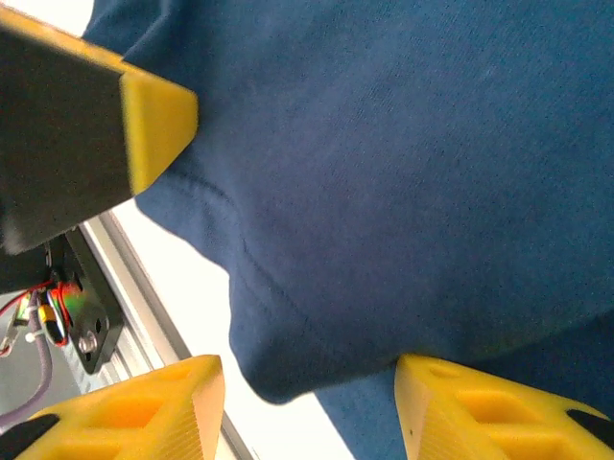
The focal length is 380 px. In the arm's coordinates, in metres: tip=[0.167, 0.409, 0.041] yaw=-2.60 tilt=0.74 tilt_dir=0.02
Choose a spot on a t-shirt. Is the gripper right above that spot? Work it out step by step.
T-shirt: at (404, 172)
Where the gripper would land: (345, 350)
Offset right in the image: about 0.015 m
Offset up in the image: about 0.048 m
Image right, in the arm's axes = (cos(yaw), sin(yaw)) = (cos(-2.60), sin(-2.60)) = (-0.857, -0.516)
Image up, in the arm's axes = (-sin(yaw), cos(yaw)) = (0.516, -0.857)
Move = offset right * image right + offset up * image up = 0.015 * (-0.857, -0.516) + 0.048 * (0.516, -0.857) = (0.012, -0.049) m
New position = tip + move = (0.167, 0.409) + (0.012, -0.049) = (0.179, 0.360) m
Length of the move = sqrt(0.012^2 + (-0.049)^2) = 0.050 m
Lined up (within 0.02 m)? 0.050 >= 0.02, so no
